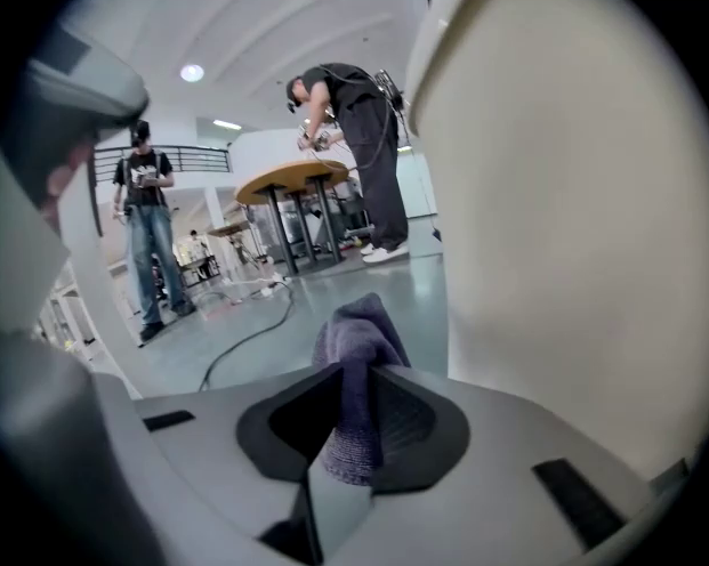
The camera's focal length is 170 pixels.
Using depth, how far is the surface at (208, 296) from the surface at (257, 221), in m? ~1.301 m.
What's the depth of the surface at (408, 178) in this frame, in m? ~4.630 m.
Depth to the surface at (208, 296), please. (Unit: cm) ~166.1 cm.
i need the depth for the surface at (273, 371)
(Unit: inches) ~15.9 in.
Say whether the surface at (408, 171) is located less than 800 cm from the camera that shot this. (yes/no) Yes.
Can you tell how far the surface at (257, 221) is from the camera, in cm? ~233.8 cm.
